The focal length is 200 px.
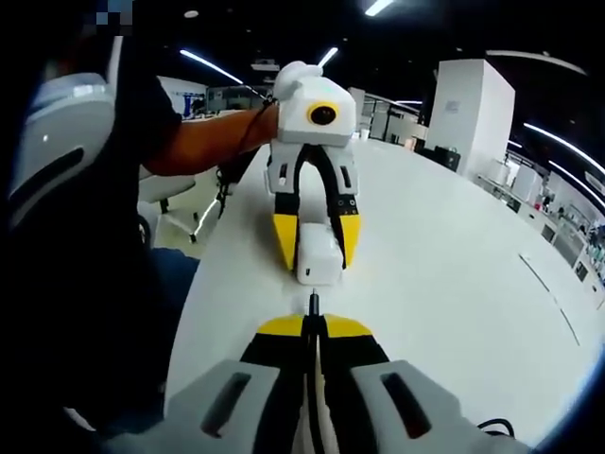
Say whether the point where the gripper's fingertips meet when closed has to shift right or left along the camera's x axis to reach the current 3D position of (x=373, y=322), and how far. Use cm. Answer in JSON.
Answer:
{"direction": "right", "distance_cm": 3.9}

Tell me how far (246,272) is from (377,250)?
0.490ft

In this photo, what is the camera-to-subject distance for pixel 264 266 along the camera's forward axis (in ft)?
0.605

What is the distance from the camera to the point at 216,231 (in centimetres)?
22.0

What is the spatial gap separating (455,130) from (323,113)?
3106 millimetres

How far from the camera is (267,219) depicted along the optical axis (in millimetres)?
256

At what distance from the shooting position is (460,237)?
287 mm

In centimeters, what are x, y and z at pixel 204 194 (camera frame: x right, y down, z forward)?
(-125.0, -39.7, 208.3)

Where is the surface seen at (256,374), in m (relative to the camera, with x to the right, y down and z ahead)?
(-0.020, 0.052, 0.056)

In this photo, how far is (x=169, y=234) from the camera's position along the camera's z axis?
1388 mm

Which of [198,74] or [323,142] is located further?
[198,74]

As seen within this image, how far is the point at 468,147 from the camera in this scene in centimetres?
190.4

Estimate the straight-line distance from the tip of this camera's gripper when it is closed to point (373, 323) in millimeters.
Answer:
46

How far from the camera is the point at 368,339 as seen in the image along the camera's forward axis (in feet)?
0.272

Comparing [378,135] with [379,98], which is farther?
[378,135]

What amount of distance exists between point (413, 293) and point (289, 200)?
15.0cm

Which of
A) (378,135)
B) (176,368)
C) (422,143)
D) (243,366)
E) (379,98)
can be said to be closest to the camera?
(243,366)

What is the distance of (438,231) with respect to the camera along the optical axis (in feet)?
0.967

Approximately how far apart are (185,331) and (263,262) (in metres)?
0.099

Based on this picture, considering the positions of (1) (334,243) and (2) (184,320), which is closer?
(2) (184,320)

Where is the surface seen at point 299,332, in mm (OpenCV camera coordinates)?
(-6, 51, 88)

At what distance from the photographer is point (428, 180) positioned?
619 millimetres

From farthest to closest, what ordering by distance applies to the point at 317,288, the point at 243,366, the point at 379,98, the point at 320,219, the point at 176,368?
the point at 379,98 > the point at 320,219 > the point at 317,288 > the point at 176,368 > the point at 243,366

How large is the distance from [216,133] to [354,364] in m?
0.303

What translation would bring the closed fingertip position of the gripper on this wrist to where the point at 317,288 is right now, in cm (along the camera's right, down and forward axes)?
(-0.7, -0.3, 4.2)

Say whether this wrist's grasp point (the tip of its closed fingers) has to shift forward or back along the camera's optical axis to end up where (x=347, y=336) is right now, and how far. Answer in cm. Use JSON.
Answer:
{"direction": "back", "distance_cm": 4.1}

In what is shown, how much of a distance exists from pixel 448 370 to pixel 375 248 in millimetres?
161
